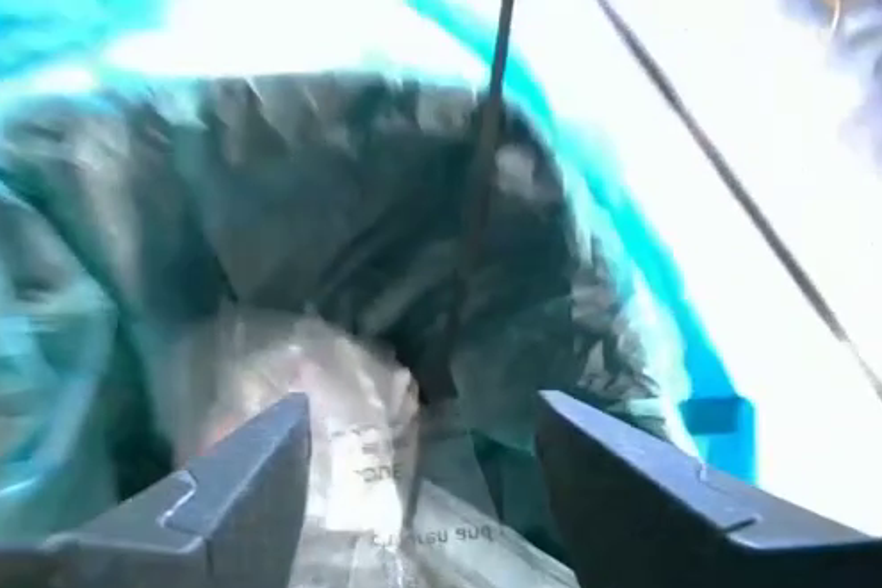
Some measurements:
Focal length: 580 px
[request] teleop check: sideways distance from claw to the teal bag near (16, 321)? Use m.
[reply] left 0.094
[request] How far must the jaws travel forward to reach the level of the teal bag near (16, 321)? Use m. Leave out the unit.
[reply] 0.029
